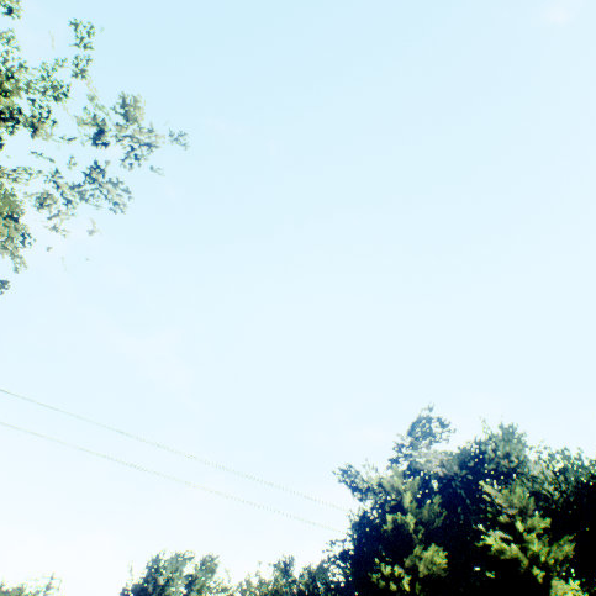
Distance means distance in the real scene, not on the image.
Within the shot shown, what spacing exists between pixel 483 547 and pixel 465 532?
6163 mm

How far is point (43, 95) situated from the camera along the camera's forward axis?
12.3 meters

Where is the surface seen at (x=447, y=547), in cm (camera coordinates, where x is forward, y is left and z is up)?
(1458, -561, -933)

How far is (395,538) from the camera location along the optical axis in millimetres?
12815

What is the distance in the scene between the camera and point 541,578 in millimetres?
9283

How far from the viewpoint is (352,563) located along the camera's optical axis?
16736 mm

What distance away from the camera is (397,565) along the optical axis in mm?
11969

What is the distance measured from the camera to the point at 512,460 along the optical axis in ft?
50.2

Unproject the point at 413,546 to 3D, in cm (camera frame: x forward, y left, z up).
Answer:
(1242, -371, -789)

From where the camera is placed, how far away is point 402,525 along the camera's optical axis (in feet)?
40.7

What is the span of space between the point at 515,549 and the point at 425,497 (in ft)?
27.1

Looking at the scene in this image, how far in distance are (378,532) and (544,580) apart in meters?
4.97

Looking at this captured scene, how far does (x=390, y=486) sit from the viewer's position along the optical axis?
45.7 feet

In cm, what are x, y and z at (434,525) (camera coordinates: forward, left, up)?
(1300, -458, -757)

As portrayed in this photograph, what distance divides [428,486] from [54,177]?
1892 cm

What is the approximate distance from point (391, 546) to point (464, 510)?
11.7 feet

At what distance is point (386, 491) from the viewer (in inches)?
575
